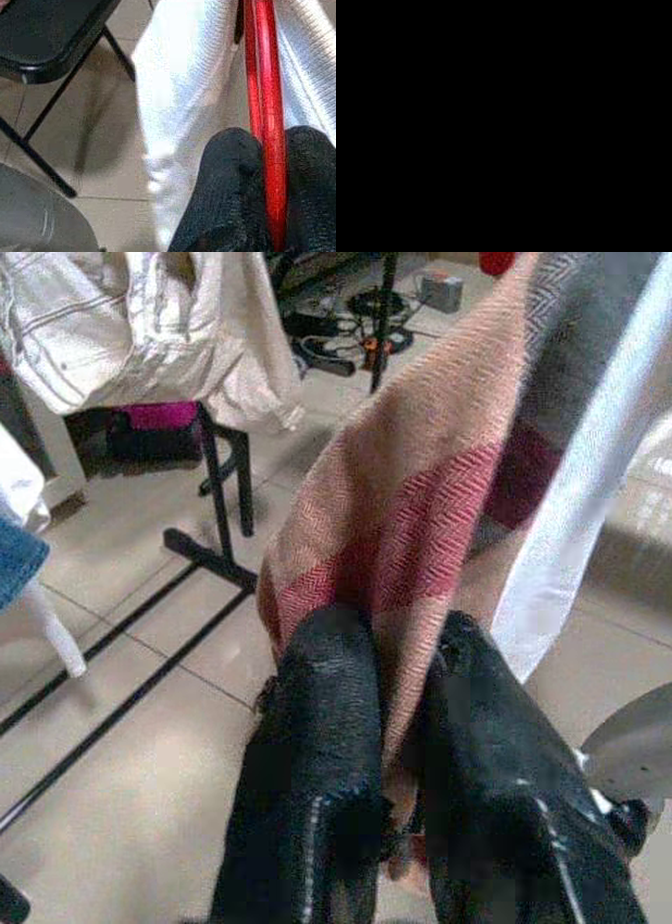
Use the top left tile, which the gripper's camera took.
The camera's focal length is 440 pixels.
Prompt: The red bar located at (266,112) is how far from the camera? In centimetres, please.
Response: roughly 7.9 centimetres

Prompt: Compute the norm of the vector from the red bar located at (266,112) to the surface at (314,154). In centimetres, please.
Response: roughly 1.2 centimetres

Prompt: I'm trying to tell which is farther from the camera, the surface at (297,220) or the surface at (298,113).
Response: the surface at (298,113)

